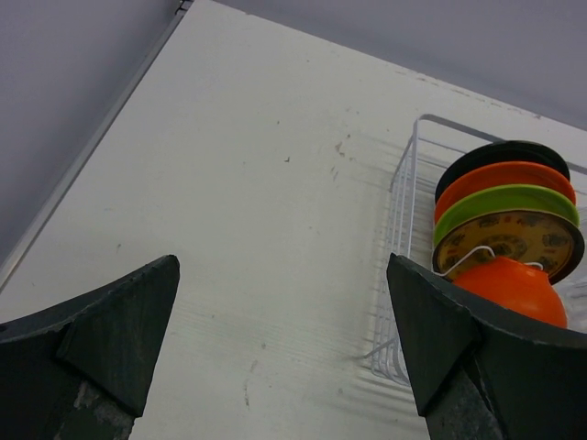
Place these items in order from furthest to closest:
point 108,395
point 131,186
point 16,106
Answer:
point 131,186, point 16,106, point 108,395

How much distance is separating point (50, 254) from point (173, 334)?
15.8cm

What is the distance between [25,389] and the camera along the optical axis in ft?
0.230

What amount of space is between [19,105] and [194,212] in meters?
0.202

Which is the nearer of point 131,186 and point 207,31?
point 131,186

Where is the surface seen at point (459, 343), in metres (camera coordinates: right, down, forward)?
(0.041, 0.031, 0.091)

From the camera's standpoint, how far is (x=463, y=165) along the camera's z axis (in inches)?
17.07

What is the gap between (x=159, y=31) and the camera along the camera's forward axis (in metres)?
0.566

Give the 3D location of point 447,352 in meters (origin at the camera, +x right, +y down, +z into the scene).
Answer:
(0.041, 0.036, 0.098)

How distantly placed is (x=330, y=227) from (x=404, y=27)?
39.4cm

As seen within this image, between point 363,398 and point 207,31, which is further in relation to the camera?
point 207,31

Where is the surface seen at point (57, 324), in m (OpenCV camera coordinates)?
(-0.058, 0.024, 0.084)

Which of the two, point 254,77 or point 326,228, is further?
point 254,77

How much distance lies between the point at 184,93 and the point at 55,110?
16.5 cm

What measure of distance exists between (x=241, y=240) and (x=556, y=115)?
0.655 m

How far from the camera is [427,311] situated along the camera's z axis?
0.371ft

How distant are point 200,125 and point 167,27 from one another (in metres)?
0.223

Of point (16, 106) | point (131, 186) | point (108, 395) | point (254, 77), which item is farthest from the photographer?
point (254, 77)

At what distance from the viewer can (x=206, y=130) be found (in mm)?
489

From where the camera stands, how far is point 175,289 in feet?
0.502

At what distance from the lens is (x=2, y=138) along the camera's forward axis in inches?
13.64

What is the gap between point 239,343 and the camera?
0.377 metres

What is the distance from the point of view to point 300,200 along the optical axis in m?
0.470
